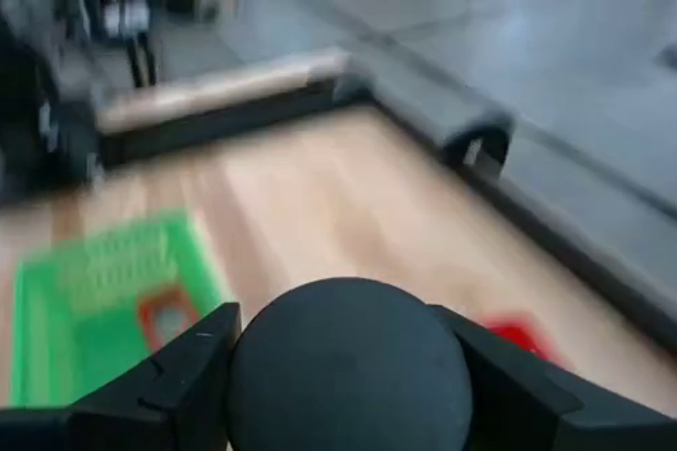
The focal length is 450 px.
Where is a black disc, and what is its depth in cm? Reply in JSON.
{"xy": [350, 397], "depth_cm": 7.5}
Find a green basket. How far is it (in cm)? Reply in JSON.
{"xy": [82, 284], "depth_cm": 31.6}
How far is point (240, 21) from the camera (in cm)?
312.7
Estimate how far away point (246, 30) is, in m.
2.976
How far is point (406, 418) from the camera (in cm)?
7.3
